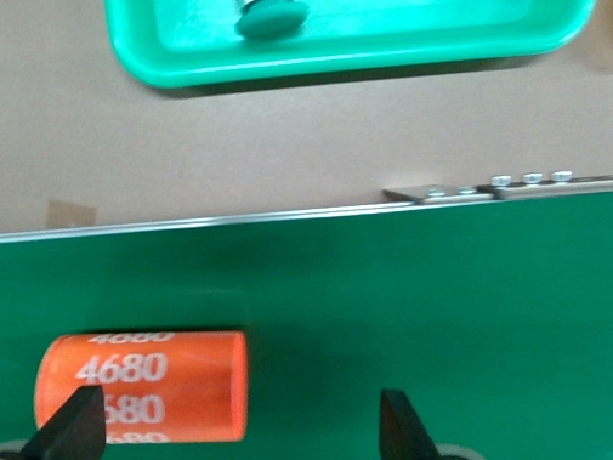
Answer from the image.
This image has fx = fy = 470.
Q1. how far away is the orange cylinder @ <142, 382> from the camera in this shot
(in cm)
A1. about 19 centimeters

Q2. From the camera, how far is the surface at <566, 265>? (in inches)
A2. about 9 inches

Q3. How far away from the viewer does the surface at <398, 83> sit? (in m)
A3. about 0.28 meters

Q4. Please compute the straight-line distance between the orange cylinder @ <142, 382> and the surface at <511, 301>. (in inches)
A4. about 7 inches

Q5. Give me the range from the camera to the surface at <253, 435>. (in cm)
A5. about 23 centimeters

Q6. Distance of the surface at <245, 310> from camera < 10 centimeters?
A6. no

